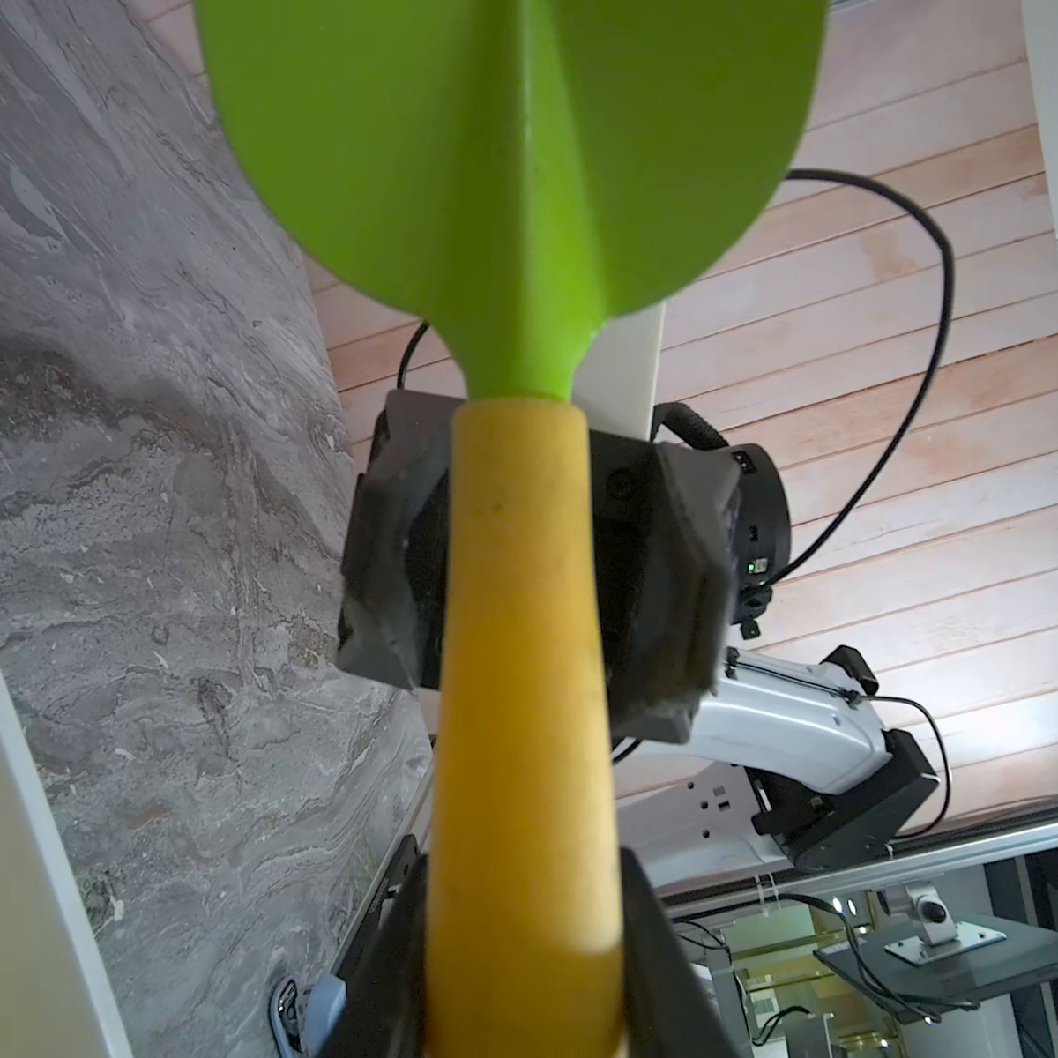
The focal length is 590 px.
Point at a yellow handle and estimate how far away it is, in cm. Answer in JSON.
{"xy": [525, 894], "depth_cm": 6.6}
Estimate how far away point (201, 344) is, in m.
0.450
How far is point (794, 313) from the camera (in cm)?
74.3
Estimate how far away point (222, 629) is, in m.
0.396
